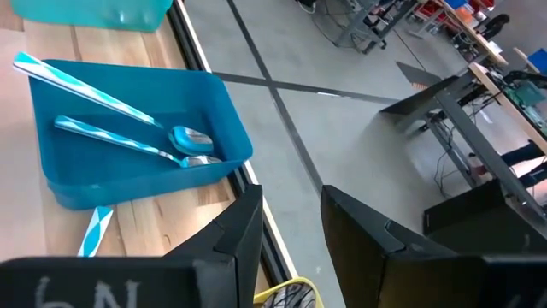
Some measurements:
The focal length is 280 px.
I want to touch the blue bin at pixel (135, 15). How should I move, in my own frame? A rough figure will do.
8 inches left / 4 inches up / 13 inches forward

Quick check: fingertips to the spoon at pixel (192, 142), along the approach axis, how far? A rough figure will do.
Around 9 inches

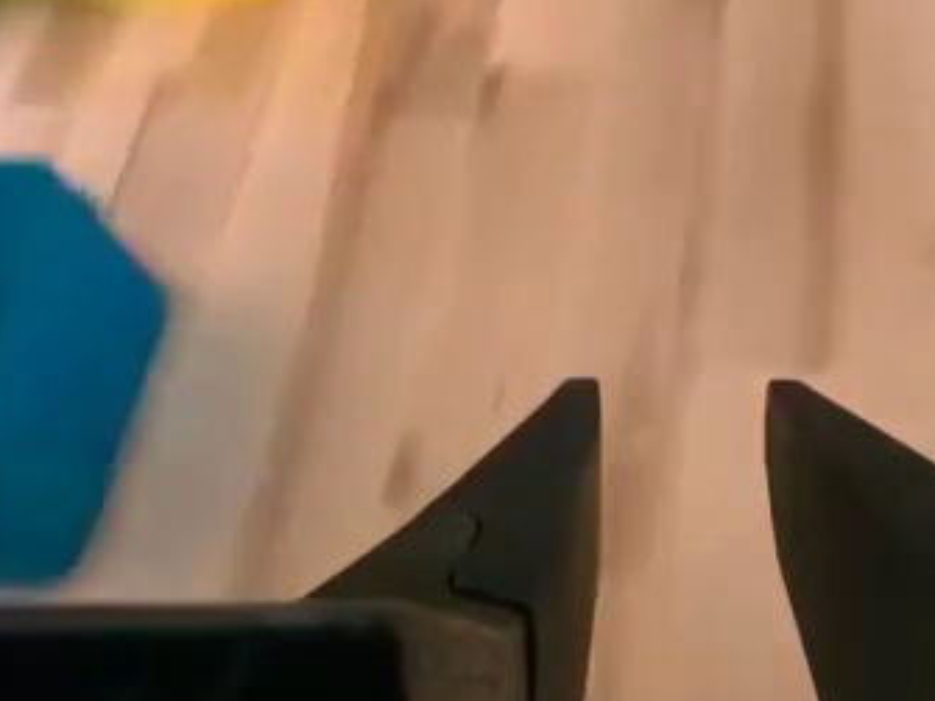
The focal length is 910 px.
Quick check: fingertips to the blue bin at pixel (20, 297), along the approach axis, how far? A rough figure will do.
Around 5 inches

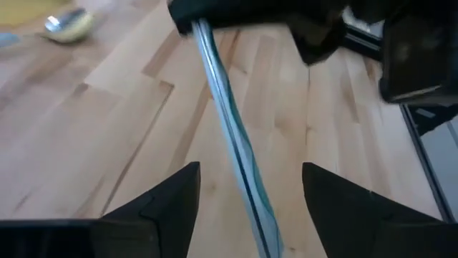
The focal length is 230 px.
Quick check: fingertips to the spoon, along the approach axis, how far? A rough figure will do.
Around 7 inches

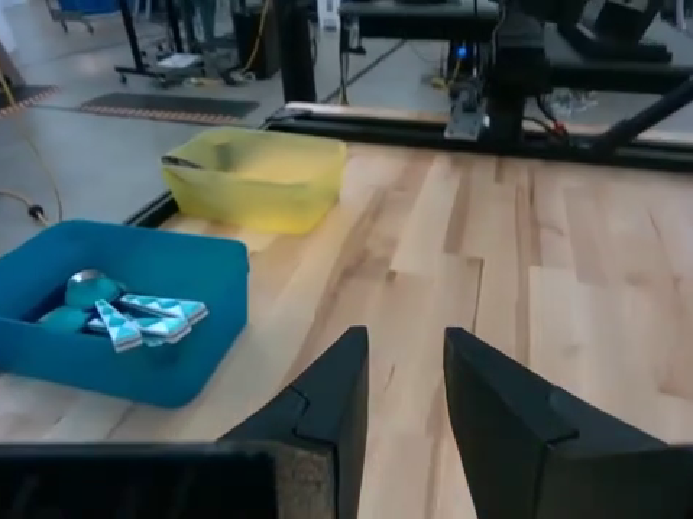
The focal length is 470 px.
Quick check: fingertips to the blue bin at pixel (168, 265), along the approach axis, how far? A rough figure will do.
Around 11 inches

